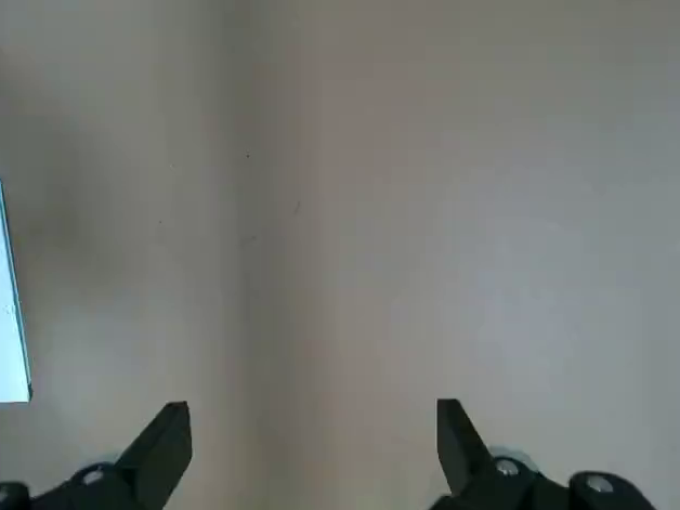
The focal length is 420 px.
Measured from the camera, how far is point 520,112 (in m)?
0.577

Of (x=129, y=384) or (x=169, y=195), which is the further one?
(x=129, y=384)

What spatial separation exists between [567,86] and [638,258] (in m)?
0.272

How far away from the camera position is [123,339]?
2.000 feet

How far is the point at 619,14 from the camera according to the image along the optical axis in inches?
22.04

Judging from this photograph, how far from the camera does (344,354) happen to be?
2.049ft

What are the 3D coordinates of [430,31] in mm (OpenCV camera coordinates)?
(121, -299, 558)

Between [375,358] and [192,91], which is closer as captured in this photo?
[192,91]

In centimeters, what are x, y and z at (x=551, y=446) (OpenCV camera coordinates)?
(33.2, 30.1, 65.3)

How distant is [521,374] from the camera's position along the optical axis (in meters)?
0.637

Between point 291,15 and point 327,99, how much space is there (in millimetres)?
116

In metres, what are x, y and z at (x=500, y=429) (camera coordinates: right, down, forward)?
(0.250, 0.271, 0.648)

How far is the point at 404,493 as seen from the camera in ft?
2.160

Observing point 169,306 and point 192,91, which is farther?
point 169,306

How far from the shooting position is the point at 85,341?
1.996 feet

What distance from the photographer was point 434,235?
1.976ft

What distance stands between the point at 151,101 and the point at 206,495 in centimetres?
59.0

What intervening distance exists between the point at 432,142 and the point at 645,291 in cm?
39.3

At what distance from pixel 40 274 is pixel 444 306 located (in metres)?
0.583

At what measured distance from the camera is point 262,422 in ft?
2.085

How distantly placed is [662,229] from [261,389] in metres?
0.635
